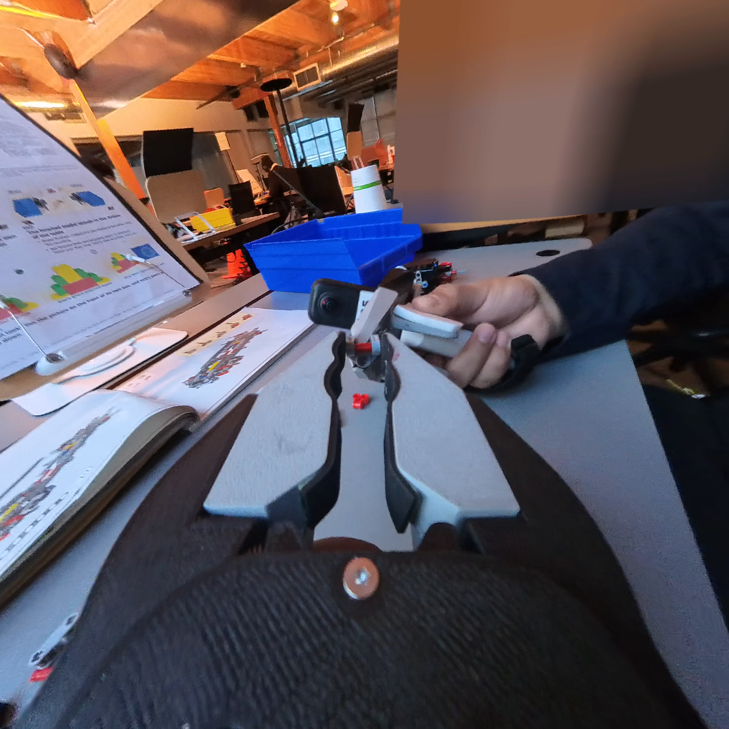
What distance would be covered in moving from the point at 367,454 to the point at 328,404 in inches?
6.12

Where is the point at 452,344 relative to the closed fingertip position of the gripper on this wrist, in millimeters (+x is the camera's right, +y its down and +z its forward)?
(64, 0, 71)

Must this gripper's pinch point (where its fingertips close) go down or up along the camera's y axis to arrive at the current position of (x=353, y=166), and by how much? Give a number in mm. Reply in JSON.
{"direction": "up", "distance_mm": 1914}

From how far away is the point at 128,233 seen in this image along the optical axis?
475 millimetres

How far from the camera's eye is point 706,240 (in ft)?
0.906

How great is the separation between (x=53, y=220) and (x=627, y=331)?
2.272 ft

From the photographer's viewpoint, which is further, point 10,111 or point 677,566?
point 10,111

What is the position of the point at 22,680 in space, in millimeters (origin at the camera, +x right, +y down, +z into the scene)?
(-176, 163, 157)

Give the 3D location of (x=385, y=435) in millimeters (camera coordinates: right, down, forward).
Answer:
(6, 19, 82)

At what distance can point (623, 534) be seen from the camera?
15.7 cm

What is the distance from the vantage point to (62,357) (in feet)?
1.145

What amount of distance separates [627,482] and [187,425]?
0.354 meters

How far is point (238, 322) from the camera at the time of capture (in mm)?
526

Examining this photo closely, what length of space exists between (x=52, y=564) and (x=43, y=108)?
26.346ft

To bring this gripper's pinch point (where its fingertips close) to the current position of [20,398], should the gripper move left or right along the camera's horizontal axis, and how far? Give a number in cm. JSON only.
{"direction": "left", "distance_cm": 50.7}

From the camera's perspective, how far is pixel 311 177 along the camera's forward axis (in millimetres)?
1027

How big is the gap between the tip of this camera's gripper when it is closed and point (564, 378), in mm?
204

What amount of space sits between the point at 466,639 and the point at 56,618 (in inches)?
10.38

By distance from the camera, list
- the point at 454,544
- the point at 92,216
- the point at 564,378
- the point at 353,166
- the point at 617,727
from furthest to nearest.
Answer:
the point at 353,166 → the point at 92,216 → the point at 564,378 → the point at 454,544 → the point at 617,727

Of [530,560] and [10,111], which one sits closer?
[530,560]

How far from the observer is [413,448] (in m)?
0.077

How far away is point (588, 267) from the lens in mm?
279

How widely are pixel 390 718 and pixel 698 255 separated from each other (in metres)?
0.409

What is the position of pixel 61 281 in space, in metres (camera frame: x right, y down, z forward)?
(-0.386, -0.106, 0.389)

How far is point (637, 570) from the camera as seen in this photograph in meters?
0.144

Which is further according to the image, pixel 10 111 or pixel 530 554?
pixel 10 111

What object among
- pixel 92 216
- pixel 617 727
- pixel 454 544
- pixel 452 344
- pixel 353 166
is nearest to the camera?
pixel 617 727
